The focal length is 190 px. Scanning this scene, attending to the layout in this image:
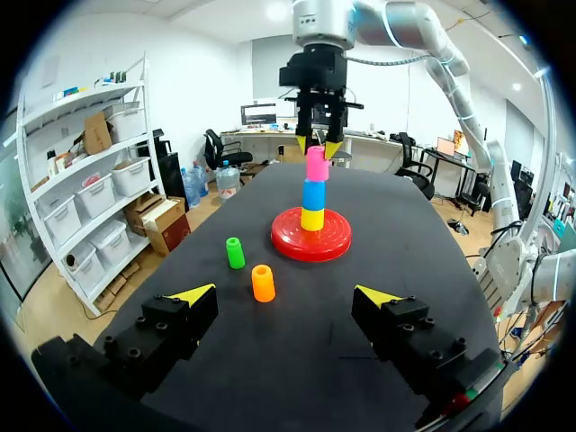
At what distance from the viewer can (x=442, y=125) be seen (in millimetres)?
2196

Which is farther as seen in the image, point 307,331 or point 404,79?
point 404,79

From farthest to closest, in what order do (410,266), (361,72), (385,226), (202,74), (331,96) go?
1. (361,72)
2. (202,74)
3. (385,226)
4. (410,266)
5. (331,96)

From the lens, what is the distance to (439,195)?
8.510ft

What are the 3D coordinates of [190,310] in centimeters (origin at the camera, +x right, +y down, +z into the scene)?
(-4.7, 4.1, 7.0)

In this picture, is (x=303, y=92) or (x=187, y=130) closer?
(x=303, y=92)

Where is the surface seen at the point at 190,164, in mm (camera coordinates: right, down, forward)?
(-1461, -790, 2341)

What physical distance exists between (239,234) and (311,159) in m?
0.236

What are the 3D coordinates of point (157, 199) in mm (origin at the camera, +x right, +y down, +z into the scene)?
(-1135, -170, 1286)

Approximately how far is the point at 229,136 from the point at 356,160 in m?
2.036

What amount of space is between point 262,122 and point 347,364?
3.335 m

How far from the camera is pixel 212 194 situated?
8.321ft

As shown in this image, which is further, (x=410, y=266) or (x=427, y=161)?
(x=427, y=161)

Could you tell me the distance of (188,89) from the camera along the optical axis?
1.854m

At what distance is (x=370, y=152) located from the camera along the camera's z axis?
8.716ft

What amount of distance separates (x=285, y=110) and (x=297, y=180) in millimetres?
3040

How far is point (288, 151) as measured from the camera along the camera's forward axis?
2035mm

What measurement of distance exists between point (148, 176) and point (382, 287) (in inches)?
63.12

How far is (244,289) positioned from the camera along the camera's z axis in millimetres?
289

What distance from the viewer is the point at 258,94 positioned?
3.107 m

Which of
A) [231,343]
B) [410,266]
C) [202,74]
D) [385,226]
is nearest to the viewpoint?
[231,343]

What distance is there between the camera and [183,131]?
6.729 feet

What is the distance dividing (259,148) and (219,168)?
1.056 m
